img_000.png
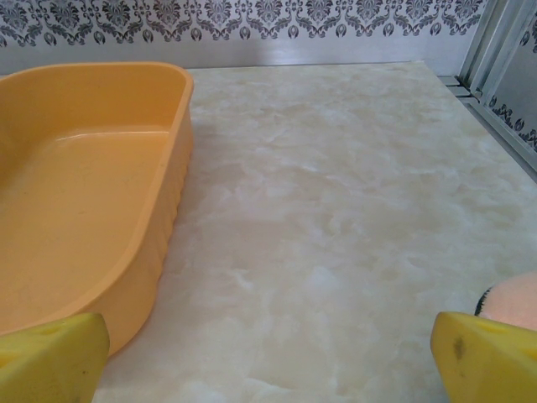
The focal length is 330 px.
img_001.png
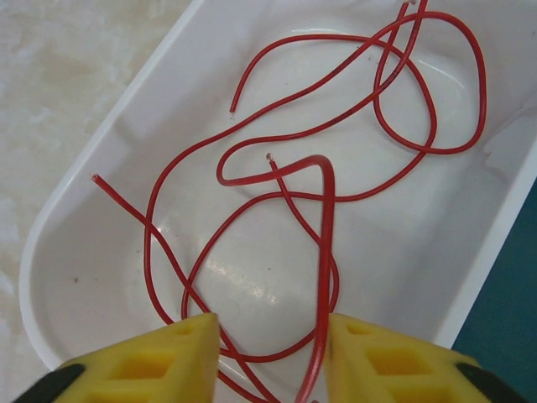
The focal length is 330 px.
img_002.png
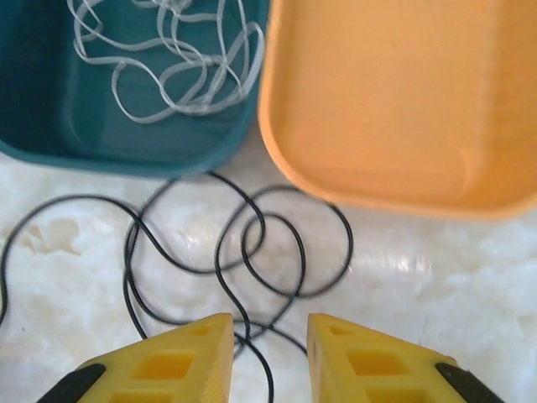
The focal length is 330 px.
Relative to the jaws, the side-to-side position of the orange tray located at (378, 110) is 7.7cm right.
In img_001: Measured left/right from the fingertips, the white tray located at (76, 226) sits 9.1cm left.
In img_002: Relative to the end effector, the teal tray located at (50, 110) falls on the left.
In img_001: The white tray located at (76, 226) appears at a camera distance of 15.4cm.
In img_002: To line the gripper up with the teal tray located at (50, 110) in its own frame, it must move 3.2cm up.
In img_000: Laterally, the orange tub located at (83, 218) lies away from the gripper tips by 13.4cm left.
